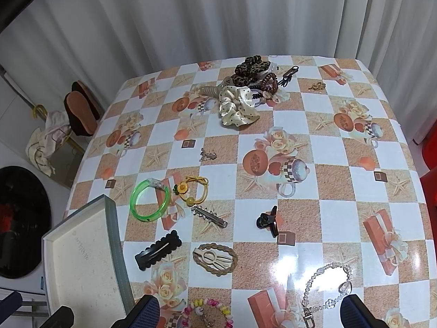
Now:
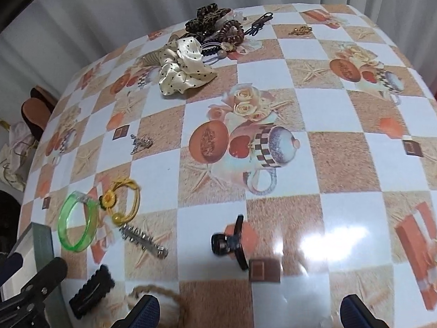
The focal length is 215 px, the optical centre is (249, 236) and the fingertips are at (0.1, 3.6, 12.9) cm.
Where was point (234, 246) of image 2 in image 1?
[271, 222]
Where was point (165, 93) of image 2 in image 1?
[224, 123]
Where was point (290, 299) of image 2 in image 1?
[300, 256]
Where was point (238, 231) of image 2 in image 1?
[273, 214]
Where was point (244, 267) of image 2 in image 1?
[275, 235]
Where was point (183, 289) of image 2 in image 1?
[235, 247]
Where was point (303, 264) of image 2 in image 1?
[308, 237]
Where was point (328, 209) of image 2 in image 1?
[323, 208]
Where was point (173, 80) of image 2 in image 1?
[233, 116]
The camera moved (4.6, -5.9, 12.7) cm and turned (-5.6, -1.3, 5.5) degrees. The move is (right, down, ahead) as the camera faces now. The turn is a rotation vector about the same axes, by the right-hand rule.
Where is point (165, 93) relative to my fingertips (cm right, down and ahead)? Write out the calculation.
Match in image 1: (224, 123)
Lens distortion: too large to triangulate
Depth by eye ≈ 20.8 cm
Right of the camera ≈ -10.4 cm
Down from the camera ≈ -17.7 cm
Offset = (right, down, depth) − fingertips = (-10.4, -17.7, 20.8) − (0.1, 3.6, 12.9) = (-10.5, -21.3, 7.9) cm
Between the fingers? no
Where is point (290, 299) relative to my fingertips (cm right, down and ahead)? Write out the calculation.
Match in image 1: (300, 256)
Lens distortion: small
Corrected for the turn = (300, 256) rotated by (5.6, 1.3, -5.5) degrees = (306, 230)
Disparity in y = 230 − 299 = -69 px
Pixels from centre = 230 − 236 = -6 px
Depth = (focal length × move down − pixels from centre × move ahead) ÷ disparity = (215 × (-5.9) − (-6) × 12.7) ÷ (-69) = (-1268.5 − (-76.2)) ÷ (-69) = -1192.3 ÷ (-69) = 17.3 cm
Right of the camera ≈ 3.5 cm
Down from the camera ≈ 5.3 cm
Offset = (right, down, depth) − fingertips = (3.5, 5.3, 17.3) − (0.1, 3.6, 12.9) = (3.4, 1.7, 4.4) cm
Between the fingers? no
